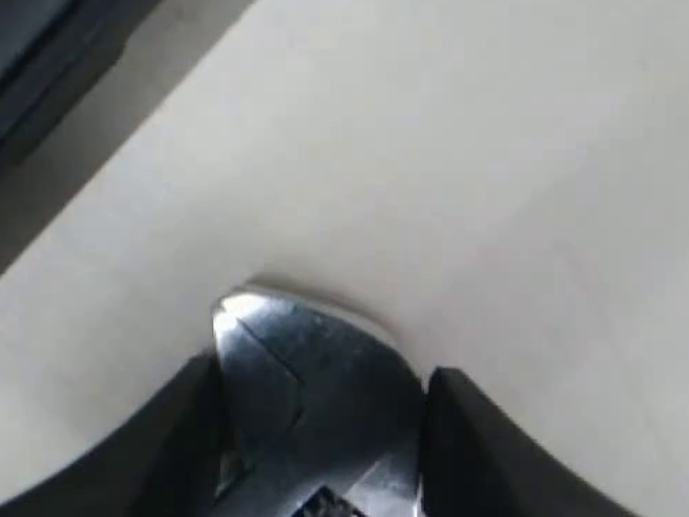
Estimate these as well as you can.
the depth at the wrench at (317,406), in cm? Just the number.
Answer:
11.3
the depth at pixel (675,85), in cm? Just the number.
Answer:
11.6
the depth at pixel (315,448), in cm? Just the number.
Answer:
11.4
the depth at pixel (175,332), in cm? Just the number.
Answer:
11.4
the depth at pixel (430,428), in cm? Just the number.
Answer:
11.3
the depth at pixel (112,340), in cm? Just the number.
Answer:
11.3
